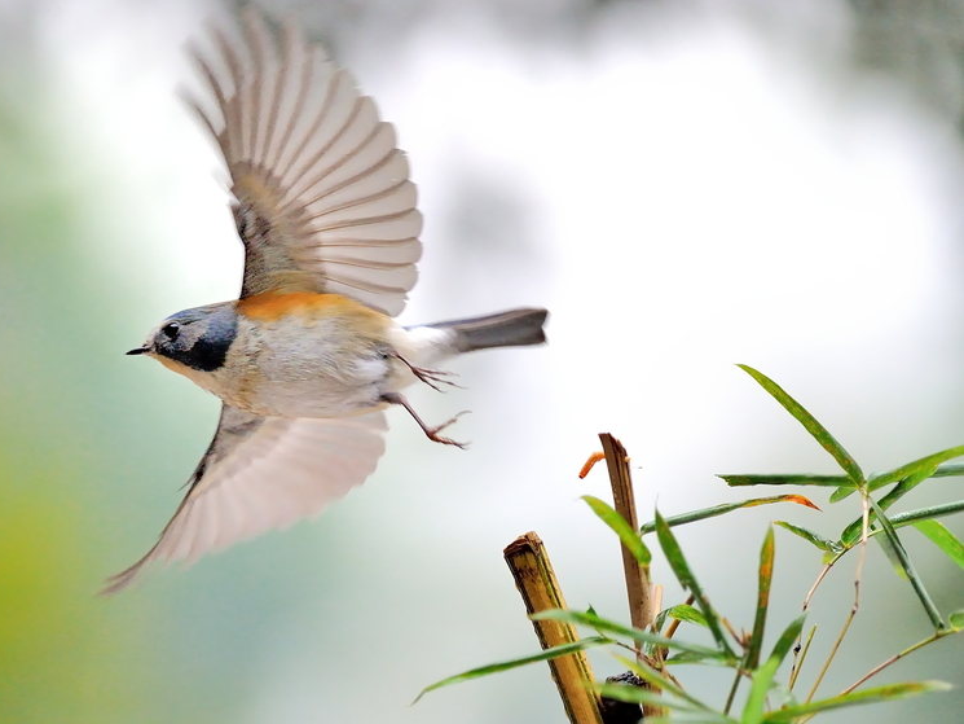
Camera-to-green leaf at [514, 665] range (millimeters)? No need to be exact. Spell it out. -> three hundred thirty-one millimetres
